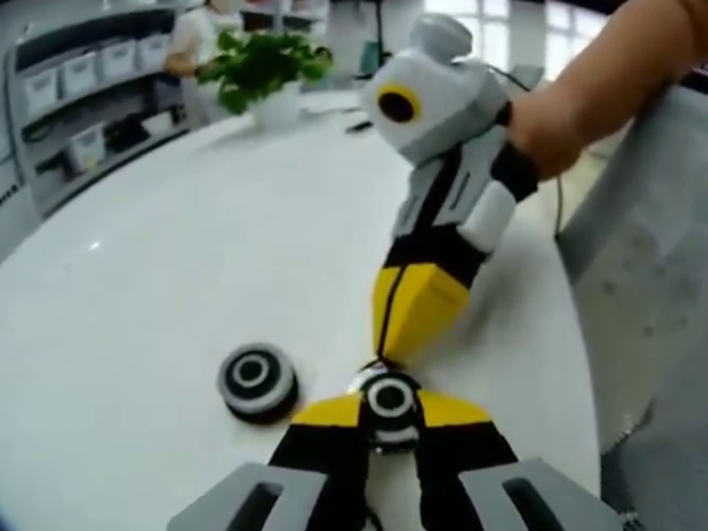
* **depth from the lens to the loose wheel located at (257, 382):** 5.2 in
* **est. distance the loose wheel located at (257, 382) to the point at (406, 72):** 7.0 in
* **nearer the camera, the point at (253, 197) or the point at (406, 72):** the point at (406, 72)
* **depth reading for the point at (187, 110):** 75.9 in
